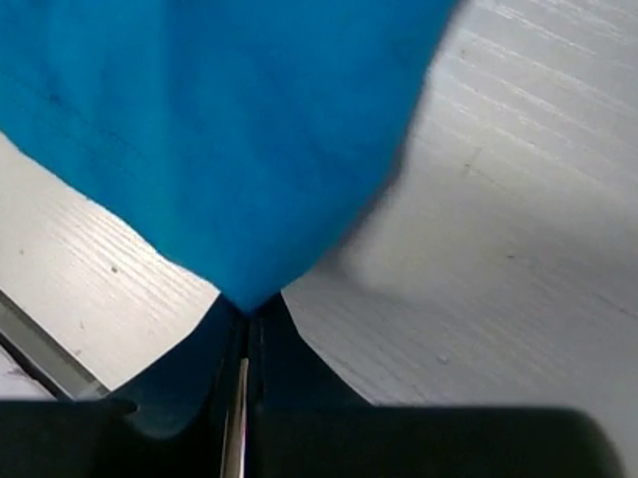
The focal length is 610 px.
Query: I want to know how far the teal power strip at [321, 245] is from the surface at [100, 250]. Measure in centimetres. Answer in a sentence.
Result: This image doesn't seem to have a teal power strip in it.
